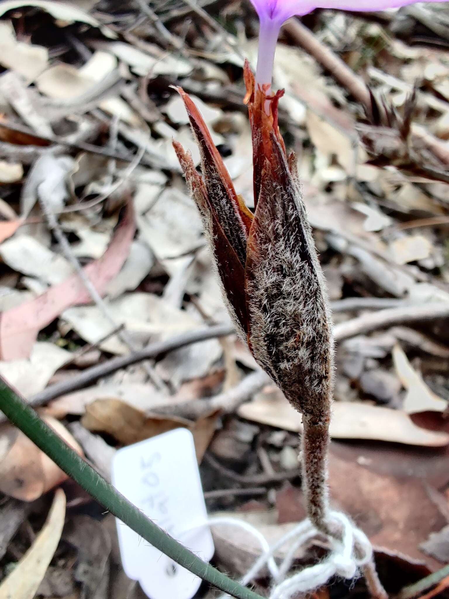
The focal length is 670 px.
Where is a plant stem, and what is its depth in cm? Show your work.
Pixel: (315, 473)
Edge pixels: (307, 418), (319, 529)
Size in the image = √((319 − 307)² + (529 − 418)²) = 112 px
Actual size ≈ 1.6 cm
Distance = focal length × actual size ÷ size in the image = 670 × 1.6 ÷ 112 = 9.6 cm
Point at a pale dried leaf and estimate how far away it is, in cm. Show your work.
Pixel: (133, 318)
Edge pixels: (63, 318), (194, 318)
Size in the image = 194 − 63 = 131 px
Actual size ≈ 2.8 cm
Distance = focal length × actual size ÷ size in the image = 670 × 2.8 ÷ 131 = 14.3 cm
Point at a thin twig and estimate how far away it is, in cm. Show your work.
Pixel: (127, 360)
Edge pixels: (30, 400), (230, 325)
Size in the image = √((230 − 30)² + (400 − 325)²) = 214 px
Actual size ≈ 4.1 cm
Distance = focal length × actual size ÷ size in the image = 670 × 4.1 ÷ 214 = 12.8 cm
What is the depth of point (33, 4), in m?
0.192
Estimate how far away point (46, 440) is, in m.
0.072
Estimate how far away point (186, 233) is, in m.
0.161
